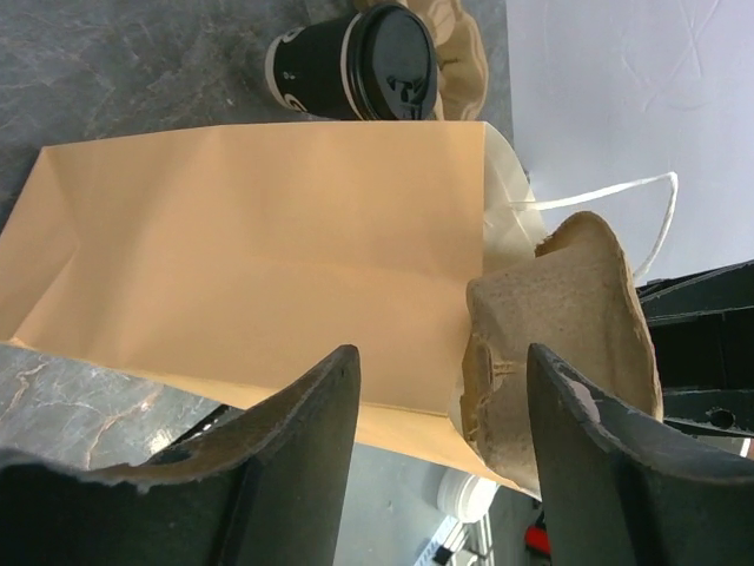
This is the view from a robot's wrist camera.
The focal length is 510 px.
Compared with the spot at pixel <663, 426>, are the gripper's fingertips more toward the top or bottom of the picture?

The gripper's fingertips are nearer the top of the picture than the spot at pixel <663, 426>.

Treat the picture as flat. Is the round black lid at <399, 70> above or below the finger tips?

The round black lid at <399, 70> appears above the finger tips in the picture.

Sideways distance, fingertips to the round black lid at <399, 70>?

Around 3.0 cm left.

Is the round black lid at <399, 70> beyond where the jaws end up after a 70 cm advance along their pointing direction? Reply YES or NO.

NO

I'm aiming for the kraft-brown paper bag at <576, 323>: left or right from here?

From what I can see, right.

